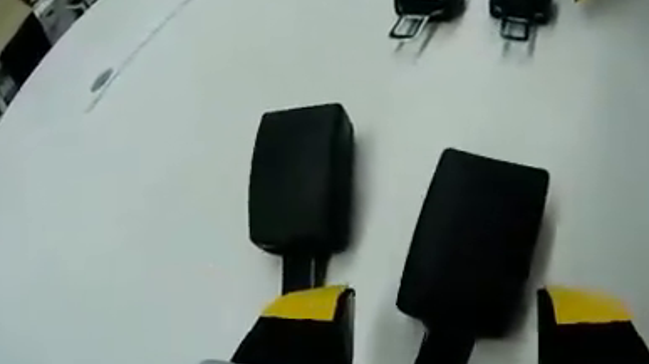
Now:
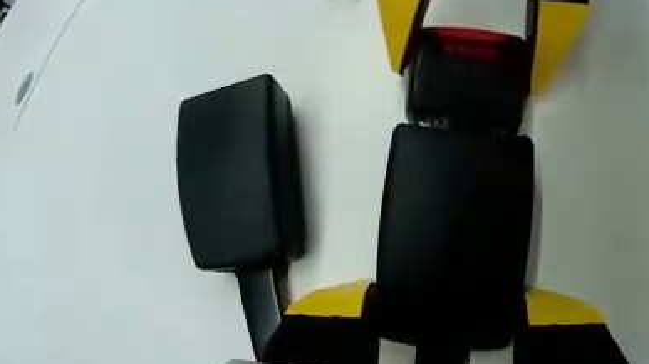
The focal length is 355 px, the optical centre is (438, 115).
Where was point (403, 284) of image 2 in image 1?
[421, 273]
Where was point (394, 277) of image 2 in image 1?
[415, 267]
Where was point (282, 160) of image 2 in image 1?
[341, 172]
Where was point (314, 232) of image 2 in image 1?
[356, 236]
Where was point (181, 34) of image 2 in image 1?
[263, 65]
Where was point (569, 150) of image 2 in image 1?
[582, 194]
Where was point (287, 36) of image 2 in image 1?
[356, 79]
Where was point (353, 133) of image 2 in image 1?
[401, 162]
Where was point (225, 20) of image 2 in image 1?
[304, 60]
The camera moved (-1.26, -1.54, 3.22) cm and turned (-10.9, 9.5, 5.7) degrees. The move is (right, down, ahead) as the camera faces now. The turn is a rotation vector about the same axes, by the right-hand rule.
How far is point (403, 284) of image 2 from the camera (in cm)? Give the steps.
Same point in image 1: (421, 273)
Lens distortion: too large to triangulate
Depth ≈ 10.3 cm
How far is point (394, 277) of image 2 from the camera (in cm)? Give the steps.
Same point in image 1: (415, 267)
Lens distortion: too large to triangulate
Depth ≈ 10.4 cm
